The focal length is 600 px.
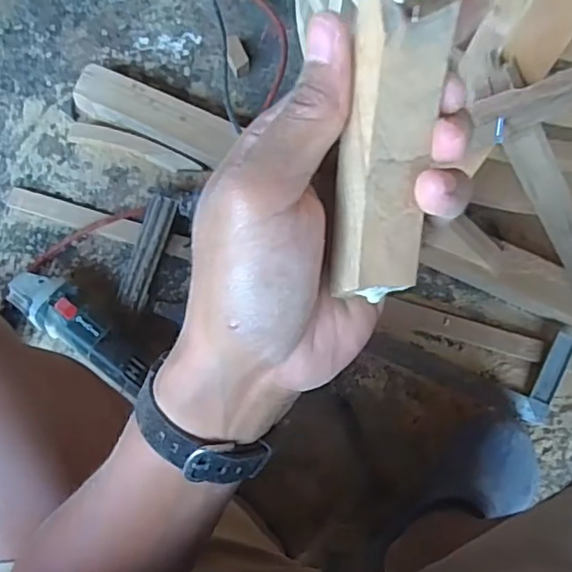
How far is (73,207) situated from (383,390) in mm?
491

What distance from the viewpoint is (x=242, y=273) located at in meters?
0.199

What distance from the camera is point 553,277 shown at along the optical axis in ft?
2.552

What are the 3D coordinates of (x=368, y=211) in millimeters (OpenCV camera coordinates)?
(26, -23, 200)

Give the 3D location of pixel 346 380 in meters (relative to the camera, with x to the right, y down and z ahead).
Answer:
(0.076, 0.124, 0.779)

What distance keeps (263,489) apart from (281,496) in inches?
0.96

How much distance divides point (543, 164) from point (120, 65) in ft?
1.975

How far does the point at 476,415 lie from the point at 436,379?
0.065 metres

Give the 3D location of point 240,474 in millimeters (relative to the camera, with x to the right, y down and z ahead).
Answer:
(-20, 80, 248)

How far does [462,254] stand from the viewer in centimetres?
77.5

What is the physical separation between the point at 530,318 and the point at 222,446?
26.40 inches

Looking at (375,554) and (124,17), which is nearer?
(375,554)

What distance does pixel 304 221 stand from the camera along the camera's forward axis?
199 millimetres

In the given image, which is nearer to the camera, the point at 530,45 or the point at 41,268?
the point at 530,45

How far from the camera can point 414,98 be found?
0.192m

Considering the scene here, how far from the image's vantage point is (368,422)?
0.772 metres

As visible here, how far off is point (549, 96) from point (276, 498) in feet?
1.793

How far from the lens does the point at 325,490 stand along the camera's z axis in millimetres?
756

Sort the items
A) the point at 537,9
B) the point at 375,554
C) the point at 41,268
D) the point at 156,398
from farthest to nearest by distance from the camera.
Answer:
1. the point at 41,268
2. the point at 375,554
3. the point at 537,9
4. the point at 156,398

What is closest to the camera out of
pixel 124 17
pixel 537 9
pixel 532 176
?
pixel 537 9

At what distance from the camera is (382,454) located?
0.754 m

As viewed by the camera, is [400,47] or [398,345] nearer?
[400,47]

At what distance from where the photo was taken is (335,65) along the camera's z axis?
0.198m
